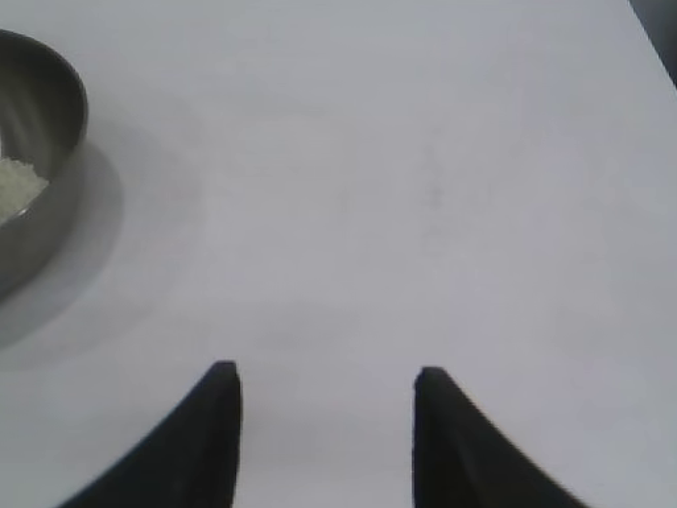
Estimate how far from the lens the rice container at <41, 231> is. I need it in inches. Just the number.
9.2
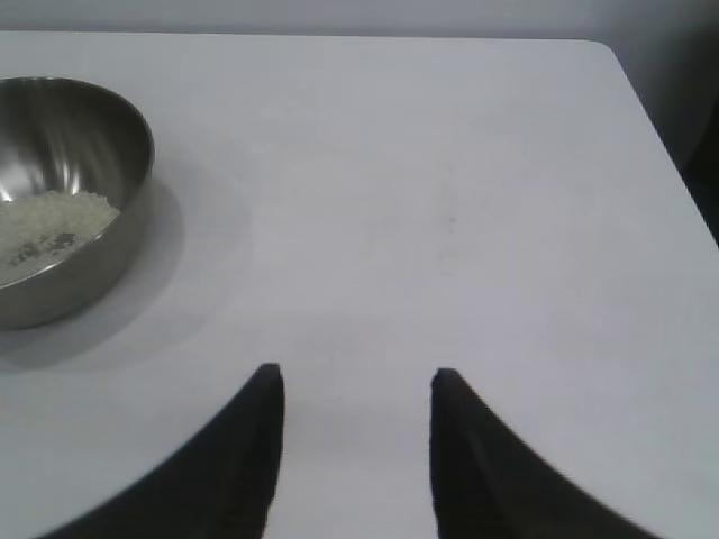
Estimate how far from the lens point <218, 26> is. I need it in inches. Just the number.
17.3
